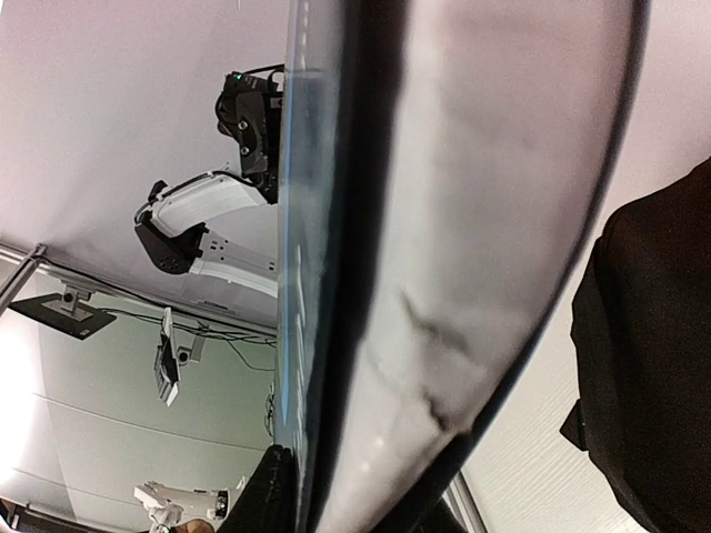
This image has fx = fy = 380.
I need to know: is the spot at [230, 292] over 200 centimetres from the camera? no
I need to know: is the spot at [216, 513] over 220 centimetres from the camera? no
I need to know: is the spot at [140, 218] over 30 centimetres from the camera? yes
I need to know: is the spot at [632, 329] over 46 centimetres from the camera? no
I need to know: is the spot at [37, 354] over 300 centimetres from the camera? no
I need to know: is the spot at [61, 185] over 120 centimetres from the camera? no
